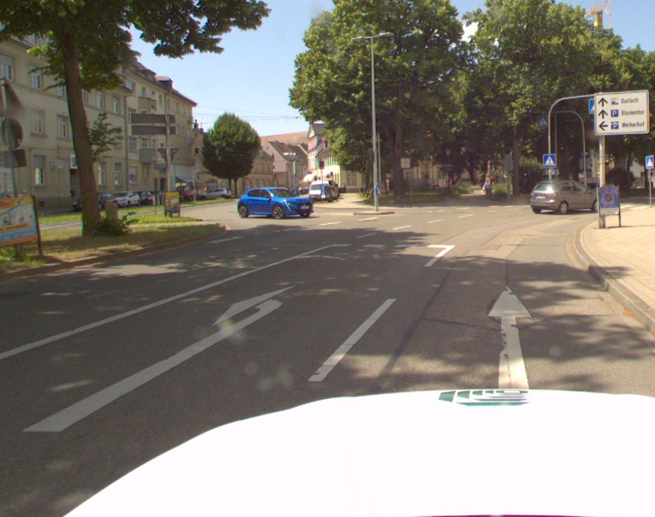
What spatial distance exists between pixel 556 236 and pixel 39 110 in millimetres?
45648

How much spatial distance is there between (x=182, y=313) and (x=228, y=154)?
254 ft

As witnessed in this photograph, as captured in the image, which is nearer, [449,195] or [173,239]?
[173,239]

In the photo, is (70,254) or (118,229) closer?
(70,254)

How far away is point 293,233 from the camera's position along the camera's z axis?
18.8 m

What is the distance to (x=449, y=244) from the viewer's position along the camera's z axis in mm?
13624

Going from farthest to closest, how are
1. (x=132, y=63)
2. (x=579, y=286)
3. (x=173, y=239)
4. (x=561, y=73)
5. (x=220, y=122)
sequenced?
(x=220, y=122) → (x=561, y=73) → (x=132, y=63) → (x=173, y=239) → (x=579, y=286)

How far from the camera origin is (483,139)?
40.7 m

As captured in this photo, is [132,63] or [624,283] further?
[132,63]

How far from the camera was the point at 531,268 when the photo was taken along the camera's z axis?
30.8ft

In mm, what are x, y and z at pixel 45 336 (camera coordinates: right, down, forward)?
(-2767, 731, 6873)

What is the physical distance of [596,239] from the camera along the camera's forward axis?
12273mm

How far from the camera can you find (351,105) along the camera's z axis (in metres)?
34.2

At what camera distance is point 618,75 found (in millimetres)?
41827

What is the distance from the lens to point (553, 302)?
6.59 meters

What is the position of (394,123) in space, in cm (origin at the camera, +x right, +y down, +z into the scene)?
(443, -868, 3553)

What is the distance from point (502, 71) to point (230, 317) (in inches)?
1334

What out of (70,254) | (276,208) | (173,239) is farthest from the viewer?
(276,208)

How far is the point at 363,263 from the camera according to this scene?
11092 mm

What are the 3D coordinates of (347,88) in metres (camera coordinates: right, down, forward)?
(1.34, -10.58, 34.76)

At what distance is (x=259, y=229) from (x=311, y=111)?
18880 mm

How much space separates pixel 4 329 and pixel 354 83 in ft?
99.3

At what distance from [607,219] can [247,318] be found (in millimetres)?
15491
